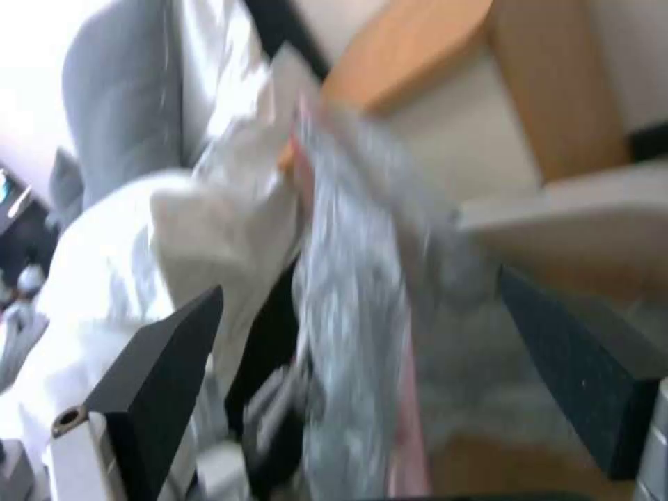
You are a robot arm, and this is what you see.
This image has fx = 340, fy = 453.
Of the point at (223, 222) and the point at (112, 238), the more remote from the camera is the point at (223, 222).
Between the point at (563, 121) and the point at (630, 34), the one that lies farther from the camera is the point at (630, 34).
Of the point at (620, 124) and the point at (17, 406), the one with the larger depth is the point at (620, 124).
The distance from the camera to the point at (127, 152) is 63 centimetres.
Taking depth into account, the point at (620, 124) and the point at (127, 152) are 91 centimetres apart.
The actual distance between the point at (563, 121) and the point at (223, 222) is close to 46 centimetres.
